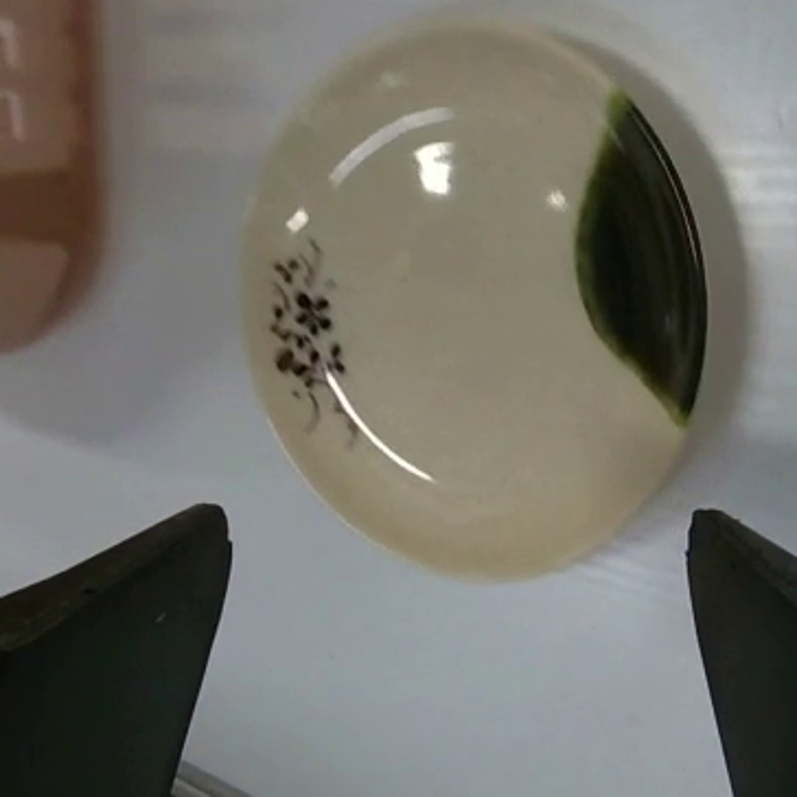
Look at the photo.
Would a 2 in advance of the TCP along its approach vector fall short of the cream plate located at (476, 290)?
yep
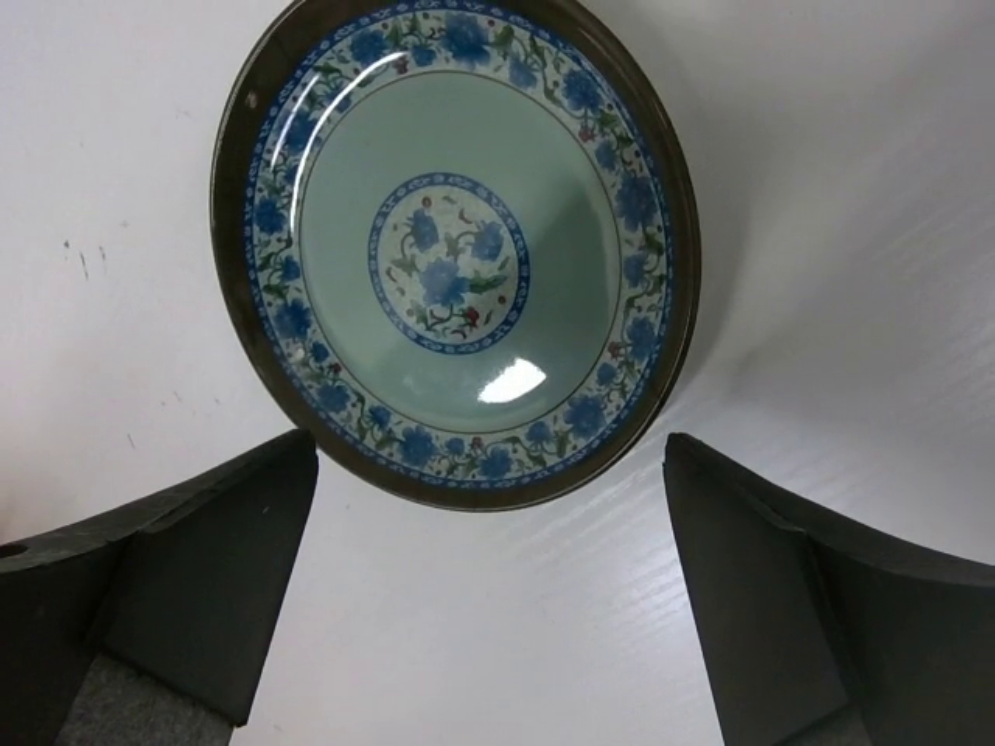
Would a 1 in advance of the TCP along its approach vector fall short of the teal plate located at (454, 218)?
yep
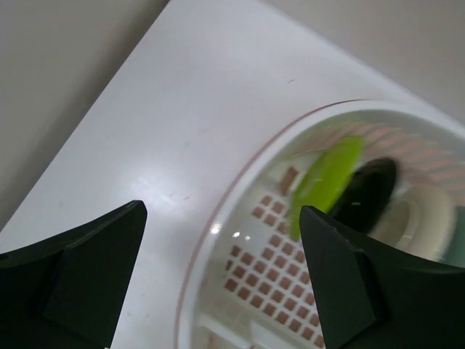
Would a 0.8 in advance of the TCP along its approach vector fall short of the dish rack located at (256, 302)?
yep
